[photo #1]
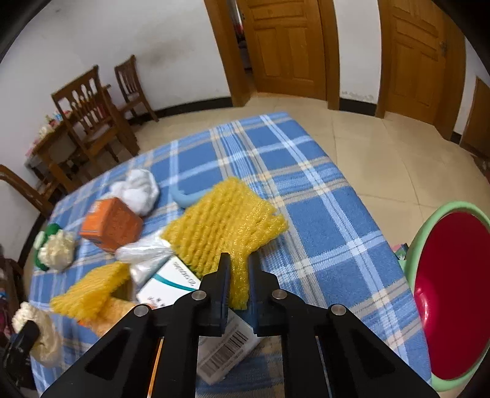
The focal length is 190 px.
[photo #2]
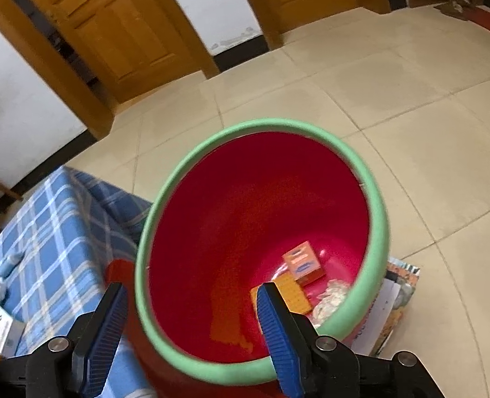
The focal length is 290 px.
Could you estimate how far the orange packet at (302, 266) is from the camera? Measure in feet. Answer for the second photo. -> 1.3 feet.
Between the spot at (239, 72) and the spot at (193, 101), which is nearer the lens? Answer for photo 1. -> The spot at (239, 72).
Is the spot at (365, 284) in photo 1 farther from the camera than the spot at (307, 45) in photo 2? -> No.
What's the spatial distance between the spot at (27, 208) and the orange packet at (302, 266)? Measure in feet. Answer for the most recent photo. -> 1.6 feet.
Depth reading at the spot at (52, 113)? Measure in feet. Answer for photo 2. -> 5.2 feet.
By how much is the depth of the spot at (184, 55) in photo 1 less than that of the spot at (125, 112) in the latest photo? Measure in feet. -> 2.2 feet.
